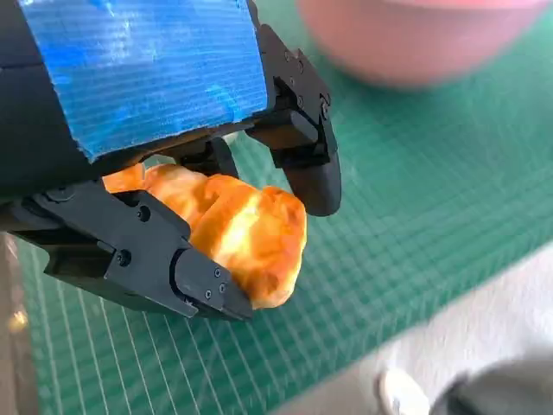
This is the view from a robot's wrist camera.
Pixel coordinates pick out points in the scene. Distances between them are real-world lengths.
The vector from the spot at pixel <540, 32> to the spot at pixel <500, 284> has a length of 294 millimetres.
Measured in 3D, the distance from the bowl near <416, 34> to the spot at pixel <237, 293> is 178 millimetres.
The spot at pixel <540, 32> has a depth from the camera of 340 millimetres.
